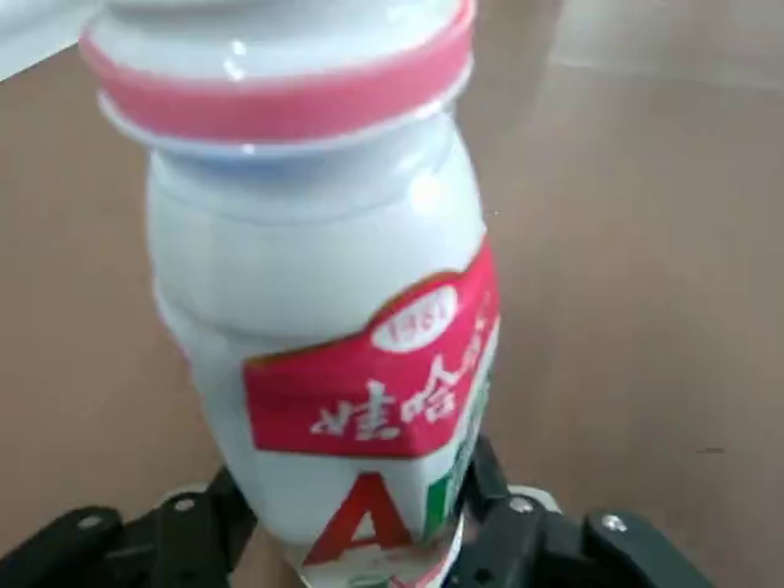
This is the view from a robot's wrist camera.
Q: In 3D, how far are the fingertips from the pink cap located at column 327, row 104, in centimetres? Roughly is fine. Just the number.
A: 13
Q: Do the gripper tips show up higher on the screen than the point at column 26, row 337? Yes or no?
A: no
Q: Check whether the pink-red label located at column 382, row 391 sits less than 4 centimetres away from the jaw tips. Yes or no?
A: no
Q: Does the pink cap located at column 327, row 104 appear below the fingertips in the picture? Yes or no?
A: no
